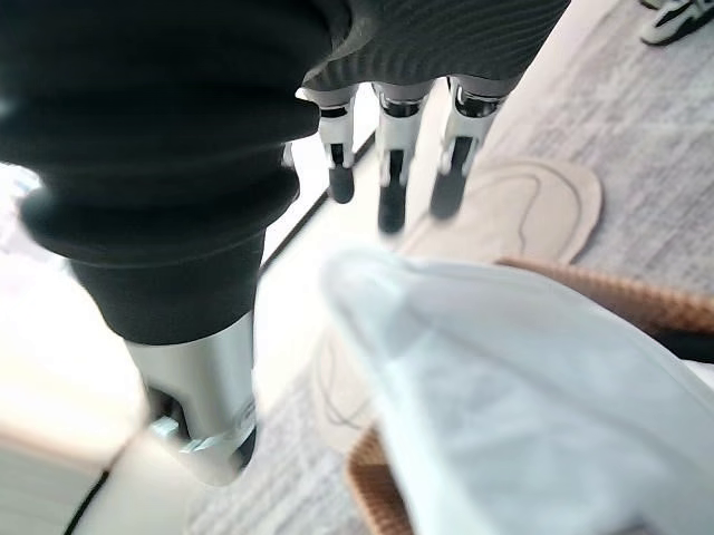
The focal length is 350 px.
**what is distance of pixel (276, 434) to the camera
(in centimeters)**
88.6 cm

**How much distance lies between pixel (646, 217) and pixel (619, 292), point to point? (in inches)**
12.4 in

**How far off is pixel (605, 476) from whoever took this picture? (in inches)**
7.0 in

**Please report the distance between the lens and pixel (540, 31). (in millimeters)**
85 mm

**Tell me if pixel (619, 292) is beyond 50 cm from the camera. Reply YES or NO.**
NO

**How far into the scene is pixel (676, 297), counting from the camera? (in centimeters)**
26.3 cm

